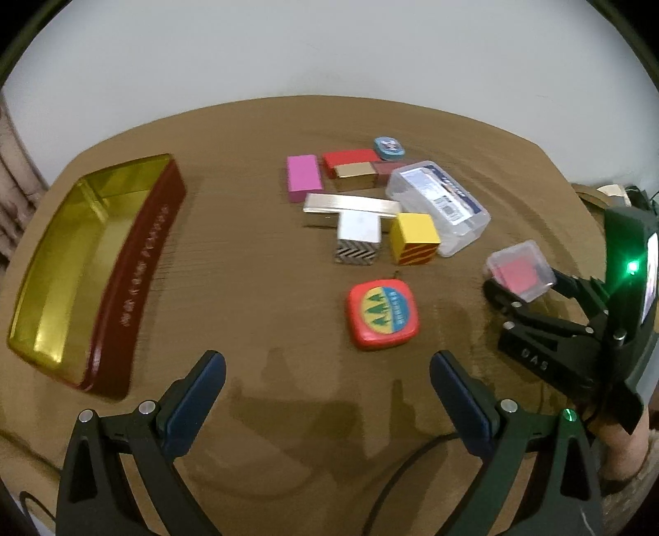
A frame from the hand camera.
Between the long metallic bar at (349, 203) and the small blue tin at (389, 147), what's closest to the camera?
The long metallic bar is closest.
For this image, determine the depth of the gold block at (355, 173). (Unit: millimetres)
Depth: 217 millimetres.
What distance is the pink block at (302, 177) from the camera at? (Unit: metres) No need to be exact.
Around 0.21 metres.
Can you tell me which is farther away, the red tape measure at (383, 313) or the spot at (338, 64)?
The spot at (338, 64), it's more distant.
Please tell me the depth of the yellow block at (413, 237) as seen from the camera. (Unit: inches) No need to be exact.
The camera is 7 inches from the yellow block at (413, 237).
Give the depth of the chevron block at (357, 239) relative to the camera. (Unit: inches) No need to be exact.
The chevron block at (357, 239) sits about 7 inches away.
